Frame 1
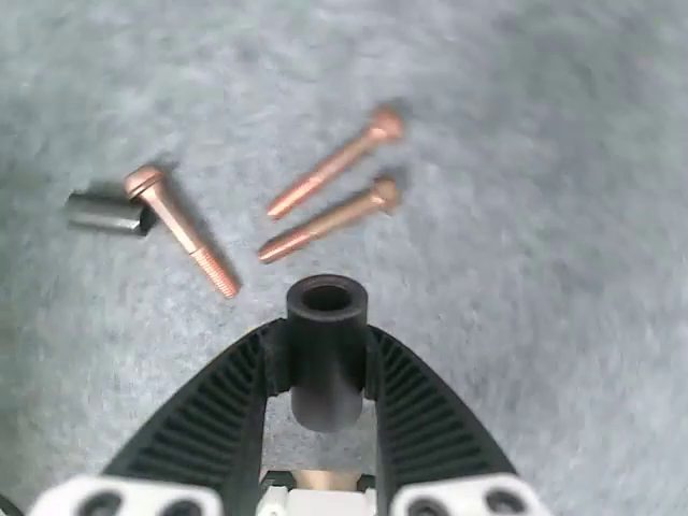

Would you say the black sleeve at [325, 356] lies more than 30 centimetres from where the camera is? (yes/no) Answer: no
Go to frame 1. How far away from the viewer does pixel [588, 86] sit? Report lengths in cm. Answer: 22.7
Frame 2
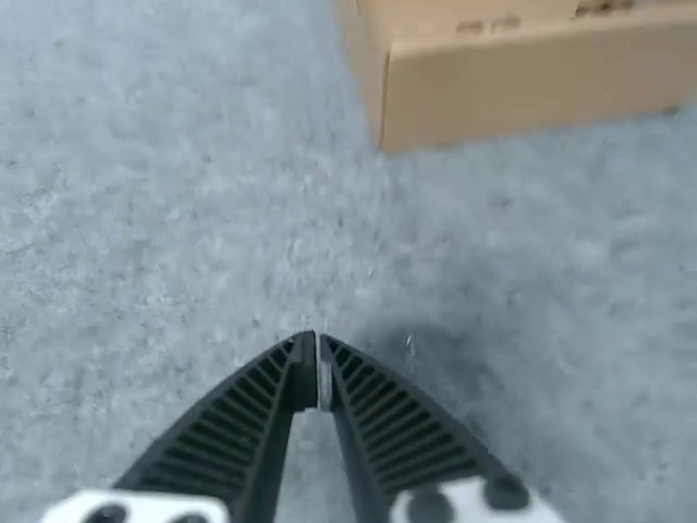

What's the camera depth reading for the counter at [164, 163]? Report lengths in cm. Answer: 26.6
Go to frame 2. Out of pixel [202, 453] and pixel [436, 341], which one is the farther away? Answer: pixel [436, 341]
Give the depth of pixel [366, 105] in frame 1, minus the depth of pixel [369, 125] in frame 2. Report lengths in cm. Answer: -5.2
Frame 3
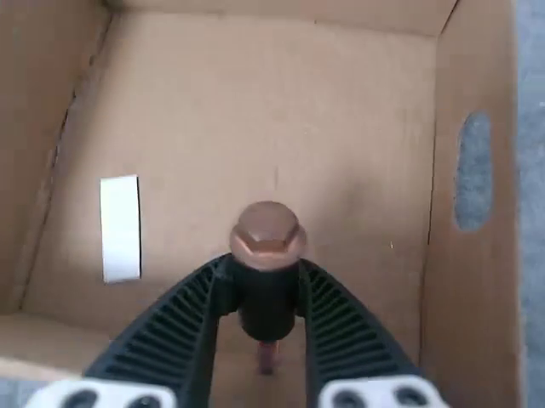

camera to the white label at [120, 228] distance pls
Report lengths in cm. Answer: 19.2
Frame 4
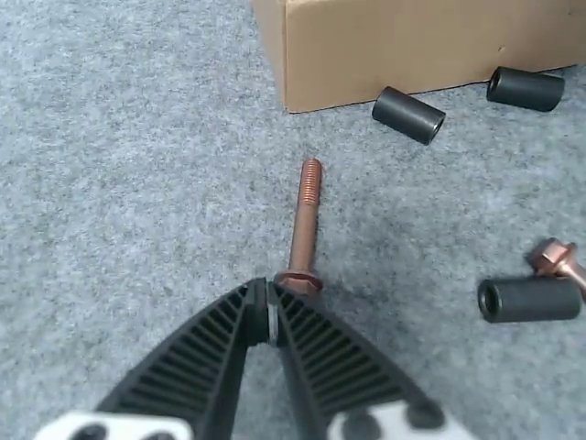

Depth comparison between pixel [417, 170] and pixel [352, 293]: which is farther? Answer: pixel [417, 170]
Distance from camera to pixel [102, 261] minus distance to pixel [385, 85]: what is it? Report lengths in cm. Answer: -4.4
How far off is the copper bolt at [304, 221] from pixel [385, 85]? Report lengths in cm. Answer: 9.9
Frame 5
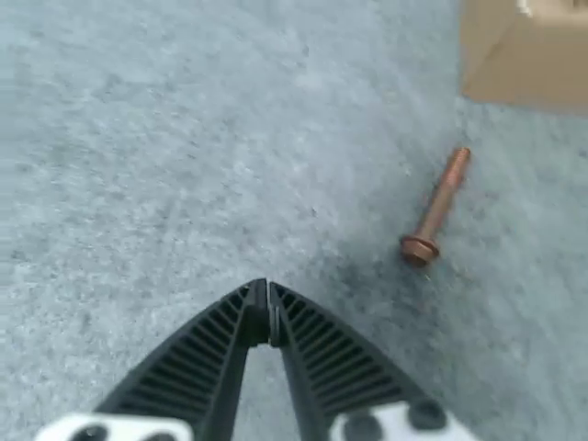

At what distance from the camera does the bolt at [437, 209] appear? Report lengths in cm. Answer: 21.6
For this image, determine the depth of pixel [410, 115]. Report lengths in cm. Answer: 24.3
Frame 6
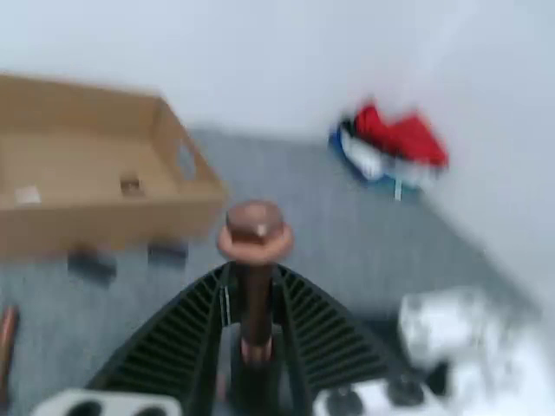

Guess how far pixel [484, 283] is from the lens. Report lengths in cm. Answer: 60.9
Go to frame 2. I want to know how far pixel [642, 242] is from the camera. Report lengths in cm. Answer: 24.2
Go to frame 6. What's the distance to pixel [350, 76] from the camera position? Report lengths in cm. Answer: 68.3
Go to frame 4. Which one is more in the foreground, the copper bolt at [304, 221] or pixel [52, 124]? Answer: copper bolt at [304, 221]
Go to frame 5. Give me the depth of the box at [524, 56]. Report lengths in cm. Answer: 21.3
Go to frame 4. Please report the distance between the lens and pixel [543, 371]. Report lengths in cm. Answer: 16.8
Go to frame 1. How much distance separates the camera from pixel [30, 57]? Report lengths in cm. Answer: 22.3
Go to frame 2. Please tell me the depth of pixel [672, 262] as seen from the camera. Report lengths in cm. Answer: 23.7
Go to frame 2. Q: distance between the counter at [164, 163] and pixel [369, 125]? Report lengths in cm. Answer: 11.5
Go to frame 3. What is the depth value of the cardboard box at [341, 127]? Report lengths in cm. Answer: 20.5
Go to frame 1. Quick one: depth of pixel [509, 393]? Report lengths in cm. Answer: 26.7
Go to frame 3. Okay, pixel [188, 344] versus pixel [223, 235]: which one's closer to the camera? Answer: pixel [188, 344]
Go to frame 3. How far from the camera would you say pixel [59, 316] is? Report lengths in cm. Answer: 18.0
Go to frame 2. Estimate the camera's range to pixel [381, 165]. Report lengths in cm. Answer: 26.8
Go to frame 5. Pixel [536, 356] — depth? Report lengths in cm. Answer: 20.9
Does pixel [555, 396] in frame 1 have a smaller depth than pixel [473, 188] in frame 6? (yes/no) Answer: yes
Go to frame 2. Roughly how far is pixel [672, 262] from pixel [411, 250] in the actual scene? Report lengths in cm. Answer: 12.5
